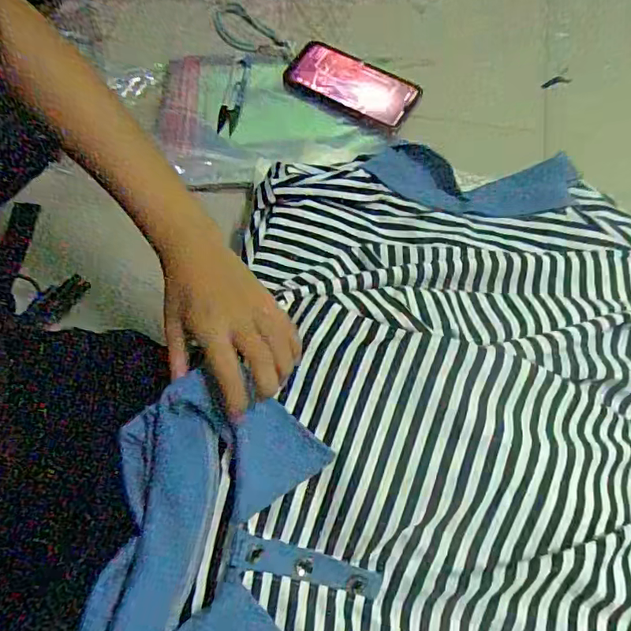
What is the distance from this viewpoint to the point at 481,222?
521 millimetres

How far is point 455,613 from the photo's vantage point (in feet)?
1.160

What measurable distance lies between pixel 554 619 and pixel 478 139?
1029mm

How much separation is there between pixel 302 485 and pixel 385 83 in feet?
1.641

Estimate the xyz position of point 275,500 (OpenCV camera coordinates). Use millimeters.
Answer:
(-27, 126, 364)

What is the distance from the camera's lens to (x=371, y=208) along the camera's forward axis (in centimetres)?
53.1

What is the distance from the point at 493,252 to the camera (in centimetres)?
50.0

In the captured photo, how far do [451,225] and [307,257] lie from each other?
0.476 feet

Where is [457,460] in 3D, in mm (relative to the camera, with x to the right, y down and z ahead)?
(99, 101, 372)

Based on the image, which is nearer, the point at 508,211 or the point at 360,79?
the point at 508,211

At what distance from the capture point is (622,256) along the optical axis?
1.598ft

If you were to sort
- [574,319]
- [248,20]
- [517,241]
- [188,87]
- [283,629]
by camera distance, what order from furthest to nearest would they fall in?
[248,20] → [188,87] → [517,241] → [574,319] → [283,629]

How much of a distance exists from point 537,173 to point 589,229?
0.249 feet

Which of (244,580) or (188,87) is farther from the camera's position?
(188,87)

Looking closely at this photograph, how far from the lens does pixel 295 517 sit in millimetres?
367

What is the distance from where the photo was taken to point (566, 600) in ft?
1.157

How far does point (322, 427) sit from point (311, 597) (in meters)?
0.113

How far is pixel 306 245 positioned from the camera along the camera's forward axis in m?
0.509

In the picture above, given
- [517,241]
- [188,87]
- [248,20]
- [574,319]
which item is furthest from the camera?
[248,20]

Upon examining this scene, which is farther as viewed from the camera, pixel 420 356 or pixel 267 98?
pixel 267 98

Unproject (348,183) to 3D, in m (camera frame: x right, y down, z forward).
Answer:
(0.032, -0.129, 0.523)

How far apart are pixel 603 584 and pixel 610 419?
12.2 cm

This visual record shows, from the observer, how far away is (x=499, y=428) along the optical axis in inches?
14.67
